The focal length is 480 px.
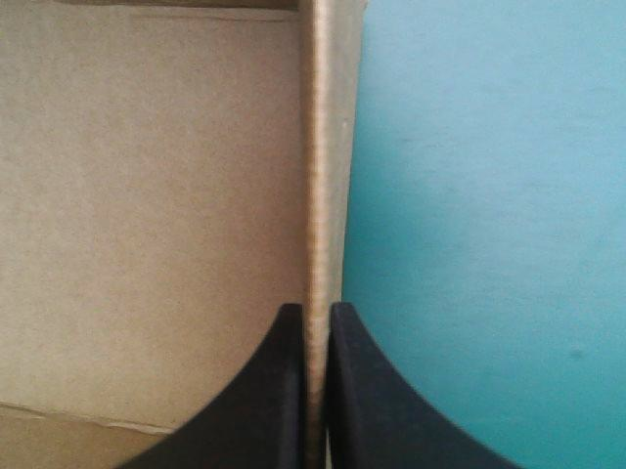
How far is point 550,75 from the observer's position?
187 millimetres

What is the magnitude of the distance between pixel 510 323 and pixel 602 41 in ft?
0.383

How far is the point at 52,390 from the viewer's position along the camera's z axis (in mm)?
225

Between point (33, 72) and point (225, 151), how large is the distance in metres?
0.083

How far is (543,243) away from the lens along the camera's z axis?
0.200 m

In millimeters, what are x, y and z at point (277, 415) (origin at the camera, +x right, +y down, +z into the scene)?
(-5, 30, 72)

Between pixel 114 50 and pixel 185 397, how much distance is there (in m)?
0.149

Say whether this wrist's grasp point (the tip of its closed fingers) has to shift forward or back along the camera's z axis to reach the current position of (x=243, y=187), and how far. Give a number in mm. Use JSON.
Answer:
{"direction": "forward", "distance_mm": 71}

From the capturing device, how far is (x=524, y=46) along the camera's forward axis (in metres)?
0.186

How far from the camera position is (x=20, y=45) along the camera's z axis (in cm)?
19.2

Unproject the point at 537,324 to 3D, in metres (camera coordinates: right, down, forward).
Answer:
(0.095, 0.048, 0.206)

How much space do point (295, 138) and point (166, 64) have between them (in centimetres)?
5.7

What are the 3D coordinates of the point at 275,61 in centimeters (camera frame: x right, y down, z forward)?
(-1.4, -5.7, 18.2)

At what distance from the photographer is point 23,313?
0.219 meters

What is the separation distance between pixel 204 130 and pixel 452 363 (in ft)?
0.473

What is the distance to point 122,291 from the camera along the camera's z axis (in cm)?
21.1

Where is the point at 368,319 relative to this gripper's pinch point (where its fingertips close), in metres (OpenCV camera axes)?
(0.023, 0.015, 0.088)

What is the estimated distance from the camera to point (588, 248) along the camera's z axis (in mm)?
198

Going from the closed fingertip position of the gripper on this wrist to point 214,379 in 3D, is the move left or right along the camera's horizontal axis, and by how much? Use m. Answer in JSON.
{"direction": "left", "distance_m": 0.044}

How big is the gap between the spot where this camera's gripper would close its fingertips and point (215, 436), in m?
0.058

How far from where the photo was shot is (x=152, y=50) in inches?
7.34

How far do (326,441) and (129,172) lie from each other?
0.139 metres
